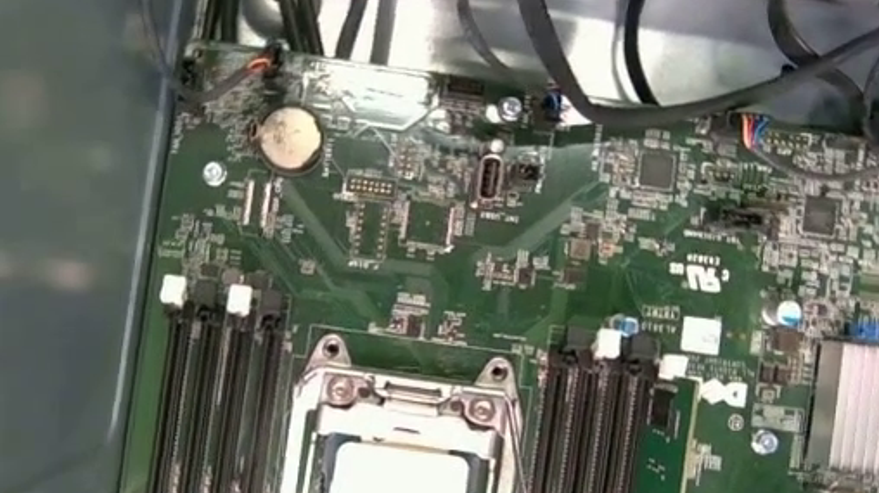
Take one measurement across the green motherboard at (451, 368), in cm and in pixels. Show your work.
True span ~ 22.7 cm
Edge pixels: (137, 368), (815, 368)
Span in pixels = 815 - 137 = 678 px
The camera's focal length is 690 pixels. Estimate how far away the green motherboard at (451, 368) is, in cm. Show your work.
Distance = focal length * true span / span in pixels = 690 * 22.7 / 678 = 23.1 cm
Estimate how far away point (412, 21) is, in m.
0.24
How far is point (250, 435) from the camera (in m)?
0.22
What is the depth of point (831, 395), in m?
0.22
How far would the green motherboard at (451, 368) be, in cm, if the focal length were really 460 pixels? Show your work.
Distance = focal length * true span / span in pixels = 460 * 22.7 / 678 = 15.4 cm
